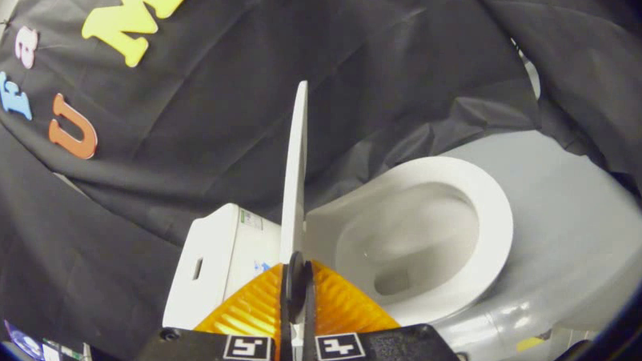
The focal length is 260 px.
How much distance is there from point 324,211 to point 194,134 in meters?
0.71

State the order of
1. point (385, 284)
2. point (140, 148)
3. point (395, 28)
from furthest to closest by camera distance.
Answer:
point (140, 148) > point (395, 28) > point (385, 284)

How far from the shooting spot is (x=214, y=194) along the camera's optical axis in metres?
1.20

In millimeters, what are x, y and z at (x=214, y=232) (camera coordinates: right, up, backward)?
(-235, -137, -531)

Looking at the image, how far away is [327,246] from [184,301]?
33.8 centimetres

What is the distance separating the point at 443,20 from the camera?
2.221 feet

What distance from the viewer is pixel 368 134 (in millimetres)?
1102

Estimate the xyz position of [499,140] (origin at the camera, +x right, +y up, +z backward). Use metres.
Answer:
(0.756, 0.171, -0.875)

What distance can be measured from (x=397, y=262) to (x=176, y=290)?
0.55m

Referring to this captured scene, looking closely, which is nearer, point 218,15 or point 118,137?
point 218,15

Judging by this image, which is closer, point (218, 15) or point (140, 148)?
point (218, 15)

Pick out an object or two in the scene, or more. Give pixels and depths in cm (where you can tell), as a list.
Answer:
- open bowl (412,242)
- white tank (216,261): 44.5 cm
- white toilet lid (297,182)
- white seat ring (489,205)

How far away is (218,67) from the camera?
0.78m

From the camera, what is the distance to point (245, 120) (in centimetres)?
95.8

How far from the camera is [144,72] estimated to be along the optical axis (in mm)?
715

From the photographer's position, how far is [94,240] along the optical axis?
3.151ft

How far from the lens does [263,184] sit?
1.21 meters

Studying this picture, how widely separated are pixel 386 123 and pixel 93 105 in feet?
4.33
